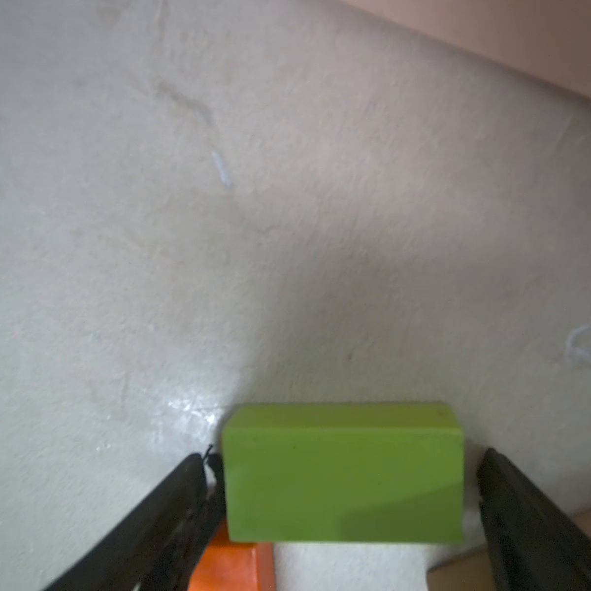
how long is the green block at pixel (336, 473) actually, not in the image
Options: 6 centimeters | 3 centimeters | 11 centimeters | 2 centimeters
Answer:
6 centimeters
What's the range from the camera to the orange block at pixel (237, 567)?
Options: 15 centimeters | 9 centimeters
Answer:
9 centimeters
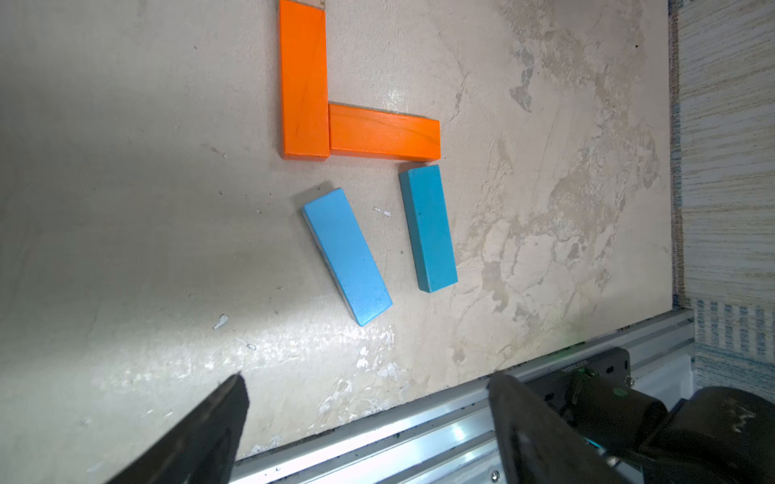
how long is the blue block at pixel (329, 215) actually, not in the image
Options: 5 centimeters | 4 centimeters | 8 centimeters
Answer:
8 centimeters
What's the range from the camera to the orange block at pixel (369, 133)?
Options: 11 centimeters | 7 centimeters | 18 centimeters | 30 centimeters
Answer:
18 centimeters
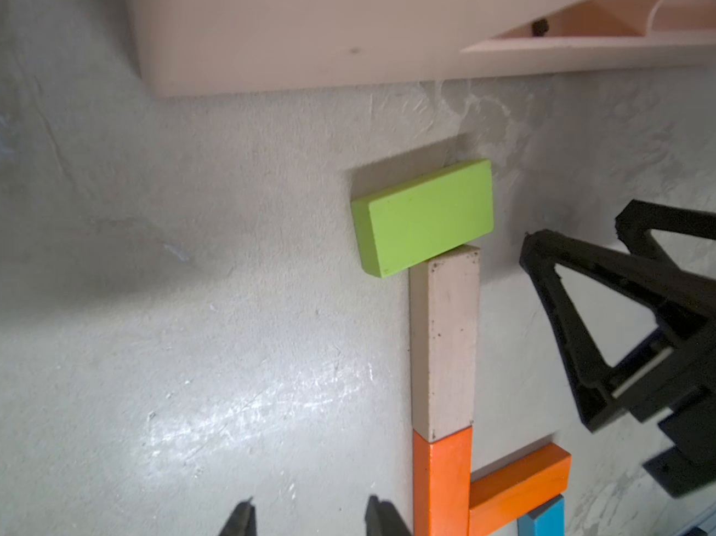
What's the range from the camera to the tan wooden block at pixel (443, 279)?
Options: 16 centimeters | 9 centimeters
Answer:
16 centimeters
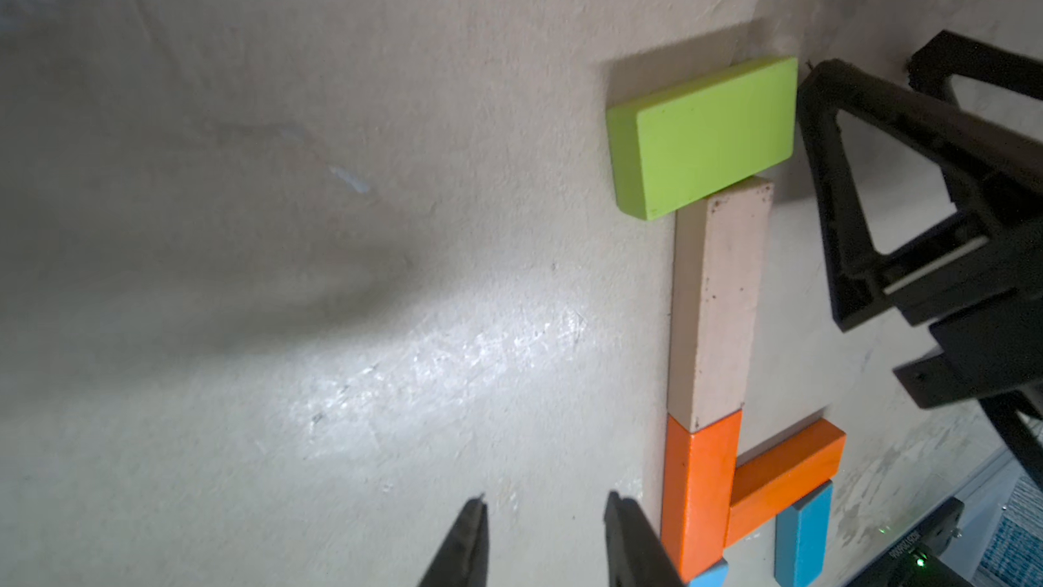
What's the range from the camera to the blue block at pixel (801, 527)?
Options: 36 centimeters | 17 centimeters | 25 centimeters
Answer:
25 centimeters
